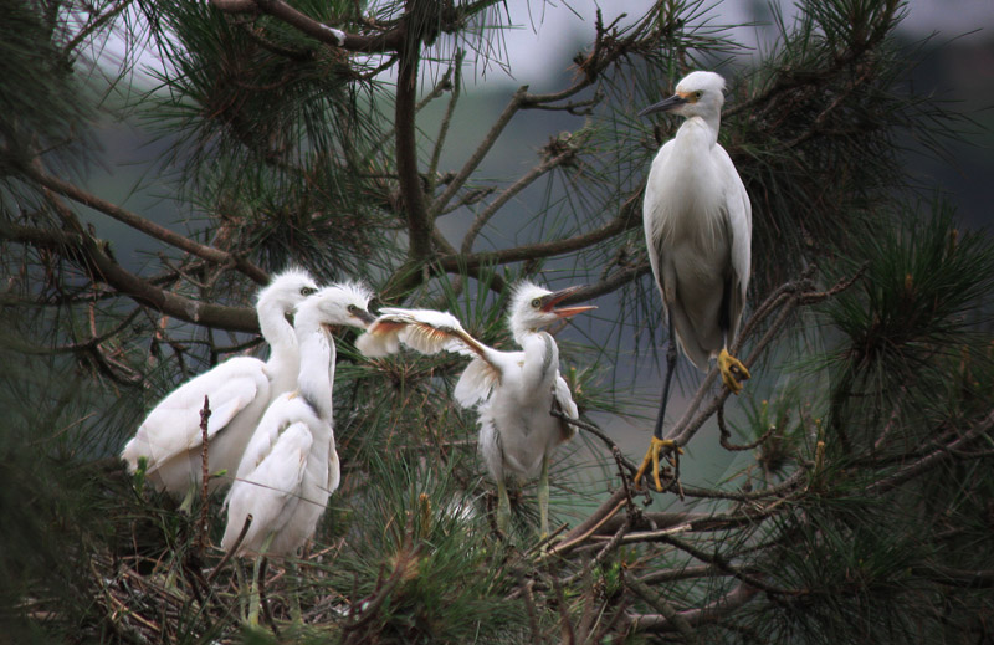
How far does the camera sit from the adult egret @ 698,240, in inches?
85.1
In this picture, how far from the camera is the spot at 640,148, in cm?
236.7
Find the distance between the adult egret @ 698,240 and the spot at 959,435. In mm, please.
459
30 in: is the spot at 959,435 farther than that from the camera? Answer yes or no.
yes
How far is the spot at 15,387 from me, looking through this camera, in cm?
124.0
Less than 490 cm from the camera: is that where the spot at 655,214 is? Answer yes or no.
yes
